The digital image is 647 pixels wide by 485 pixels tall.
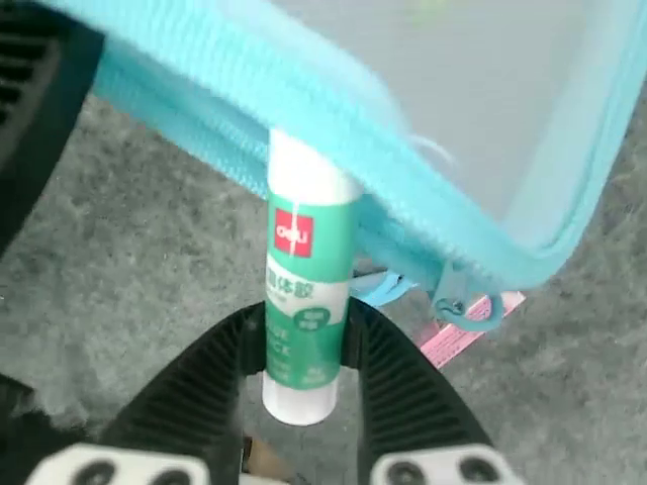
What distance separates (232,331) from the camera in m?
0.112

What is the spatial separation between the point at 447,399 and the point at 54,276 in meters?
0.216

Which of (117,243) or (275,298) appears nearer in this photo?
(275,298)

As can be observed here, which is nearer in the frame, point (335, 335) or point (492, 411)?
point (335, 335)

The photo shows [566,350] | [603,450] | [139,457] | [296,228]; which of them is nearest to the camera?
[139,457]

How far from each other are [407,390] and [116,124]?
17.5 cm

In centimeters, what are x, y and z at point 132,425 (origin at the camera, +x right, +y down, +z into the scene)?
(-3.6, 3.3, 8.2)

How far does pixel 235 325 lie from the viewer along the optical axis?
114mm

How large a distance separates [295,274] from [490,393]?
196 mm

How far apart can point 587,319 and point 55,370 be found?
0.290m

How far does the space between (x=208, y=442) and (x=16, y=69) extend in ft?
0.239

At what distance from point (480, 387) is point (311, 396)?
6.42 inches

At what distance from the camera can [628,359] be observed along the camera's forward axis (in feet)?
0.817

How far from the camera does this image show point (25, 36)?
7.8 centimetres

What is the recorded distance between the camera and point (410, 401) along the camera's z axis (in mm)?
91

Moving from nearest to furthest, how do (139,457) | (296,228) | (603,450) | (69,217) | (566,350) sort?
(139,457)
(296,228)
(69,217)
(566,350)
(603,450)

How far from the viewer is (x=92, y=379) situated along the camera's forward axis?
0.257 meters

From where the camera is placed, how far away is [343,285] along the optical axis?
11.3 cm

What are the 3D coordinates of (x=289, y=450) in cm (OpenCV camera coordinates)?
(-2.6, 12.4, 27.2)

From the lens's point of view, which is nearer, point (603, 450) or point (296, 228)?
point (296, 228)

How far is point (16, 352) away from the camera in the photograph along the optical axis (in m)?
0.249

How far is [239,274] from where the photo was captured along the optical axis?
231 millimetres

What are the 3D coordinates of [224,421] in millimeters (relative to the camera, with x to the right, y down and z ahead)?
(-21, 34, 86)
